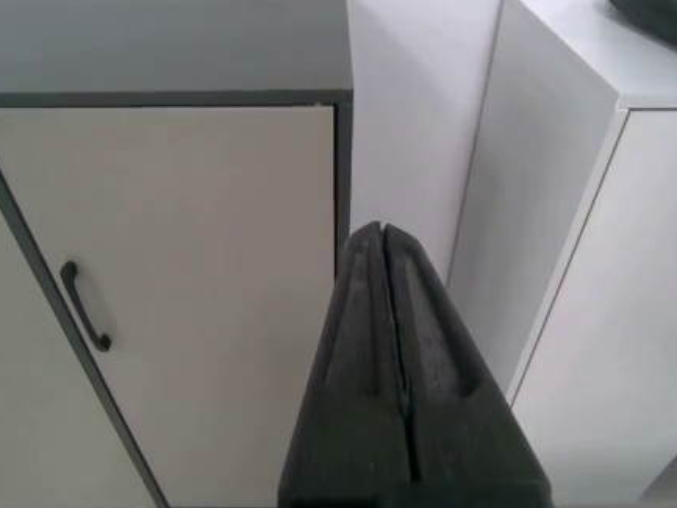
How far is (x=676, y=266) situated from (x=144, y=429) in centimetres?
53.6

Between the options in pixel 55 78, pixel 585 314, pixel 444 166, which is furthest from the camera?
pixel 444 166

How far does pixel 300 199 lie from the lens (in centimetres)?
36.8

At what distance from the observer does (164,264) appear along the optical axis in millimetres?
402

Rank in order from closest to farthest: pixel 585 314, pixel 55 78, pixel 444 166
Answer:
pixel 55 78 → pixel 585 314 → pixel 444 166

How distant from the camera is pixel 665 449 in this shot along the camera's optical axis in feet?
2.073

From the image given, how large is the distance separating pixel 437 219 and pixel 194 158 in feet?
1.426

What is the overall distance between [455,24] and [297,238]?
1.045 feet

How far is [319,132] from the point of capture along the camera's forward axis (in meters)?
0.336

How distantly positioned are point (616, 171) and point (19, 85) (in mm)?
404

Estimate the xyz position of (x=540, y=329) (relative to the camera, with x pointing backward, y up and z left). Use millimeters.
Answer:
(-478, -71, -190)

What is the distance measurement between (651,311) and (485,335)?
194 millimetres

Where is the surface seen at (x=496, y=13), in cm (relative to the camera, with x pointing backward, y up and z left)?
(-53.5, 25.2, -16.5)

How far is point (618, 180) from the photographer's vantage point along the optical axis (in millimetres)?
365

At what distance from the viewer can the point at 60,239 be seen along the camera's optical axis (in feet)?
1.263

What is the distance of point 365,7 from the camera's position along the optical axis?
0.531 metres

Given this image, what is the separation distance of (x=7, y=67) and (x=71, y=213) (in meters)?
0.104

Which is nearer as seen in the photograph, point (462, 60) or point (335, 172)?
point (335, 172)

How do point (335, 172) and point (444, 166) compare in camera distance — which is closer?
point (335, 172)

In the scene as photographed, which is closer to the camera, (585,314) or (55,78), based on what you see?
(55,78)

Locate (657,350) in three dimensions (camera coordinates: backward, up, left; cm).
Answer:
(-50.1, -9.7, -31.7)

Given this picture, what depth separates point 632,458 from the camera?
64.4 cm

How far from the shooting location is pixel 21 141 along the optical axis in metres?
0.335
